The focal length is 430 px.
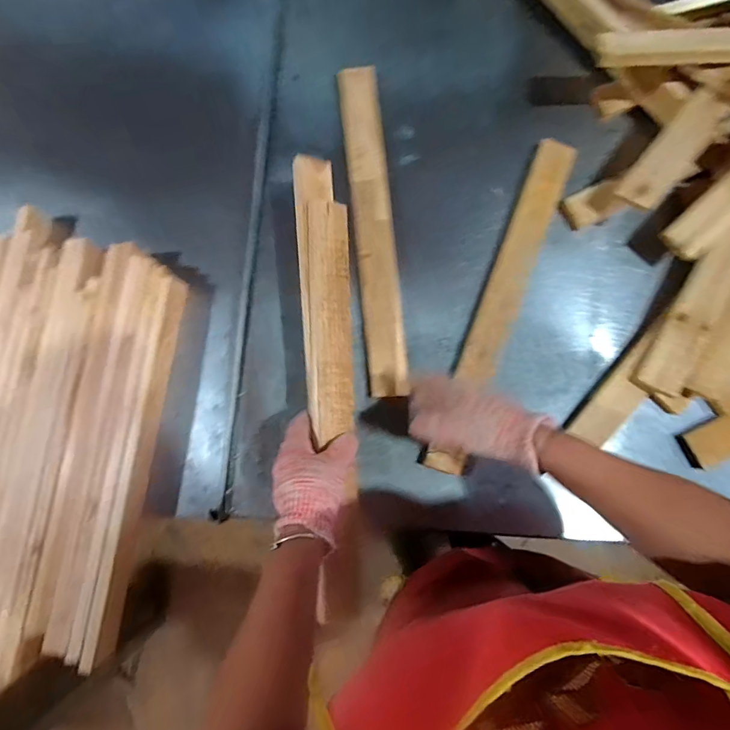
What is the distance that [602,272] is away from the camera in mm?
638

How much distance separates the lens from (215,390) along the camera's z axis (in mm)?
611

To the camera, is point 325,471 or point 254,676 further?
point 325,471

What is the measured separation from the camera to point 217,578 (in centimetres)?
127.6

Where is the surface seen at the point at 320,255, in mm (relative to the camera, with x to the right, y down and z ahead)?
(-56, -137, 541)

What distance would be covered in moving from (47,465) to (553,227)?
2.532 feet

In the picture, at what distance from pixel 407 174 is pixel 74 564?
696 mm

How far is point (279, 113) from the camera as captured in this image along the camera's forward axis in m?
0.662

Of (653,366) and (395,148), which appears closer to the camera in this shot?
(653,366)

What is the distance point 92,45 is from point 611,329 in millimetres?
929

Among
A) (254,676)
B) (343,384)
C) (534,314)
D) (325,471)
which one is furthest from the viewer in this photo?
(534,314)

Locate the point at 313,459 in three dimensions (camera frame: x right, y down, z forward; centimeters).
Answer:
(-5.6, 10.2, 46.7)

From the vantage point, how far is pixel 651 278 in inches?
24.82

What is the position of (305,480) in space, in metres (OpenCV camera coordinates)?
(-0.063, 0.122, 0.453)

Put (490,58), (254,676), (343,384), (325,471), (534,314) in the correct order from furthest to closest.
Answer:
(490,58), (534,314), (343,384), (325,471), (254,676)

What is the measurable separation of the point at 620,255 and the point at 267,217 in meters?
0.529

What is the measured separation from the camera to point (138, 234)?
0.645 m

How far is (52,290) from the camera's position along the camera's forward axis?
602mm

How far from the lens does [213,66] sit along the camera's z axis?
0.715 meters

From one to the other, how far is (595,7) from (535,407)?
58.5 cm

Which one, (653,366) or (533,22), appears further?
(533,22)

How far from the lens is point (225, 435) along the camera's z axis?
24.07 inches

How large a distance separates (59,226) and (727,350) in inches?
38.00
